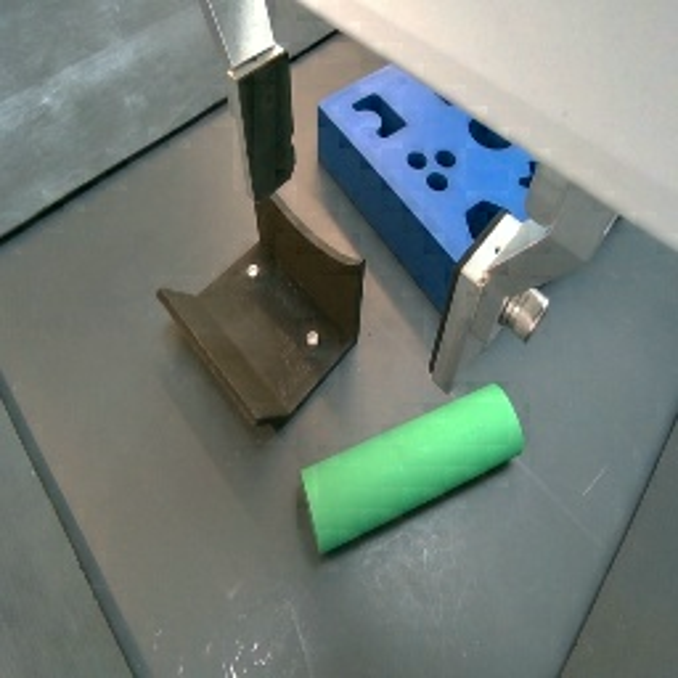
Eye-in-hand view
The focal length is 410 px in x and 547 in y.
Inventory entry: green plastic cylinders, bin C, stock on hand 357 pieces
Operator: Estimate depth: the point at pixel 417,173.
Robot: 361 mm.
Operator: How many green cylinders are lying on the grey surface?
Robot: Just one
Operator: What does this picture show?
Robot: It shows a gripper's metal fingers above a grey surface holding a green cylinder, a dark curved cradle and a blue block with cutouts.
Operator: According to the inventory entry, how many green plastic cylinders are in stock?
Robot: There are 357 pieces in stock.
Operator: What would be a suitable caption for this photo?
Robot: A robot gripper hovers over a green cylinder, a dark cradle and a blue block.
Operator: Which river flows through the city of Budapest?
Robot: The Danube flows through Budapest.
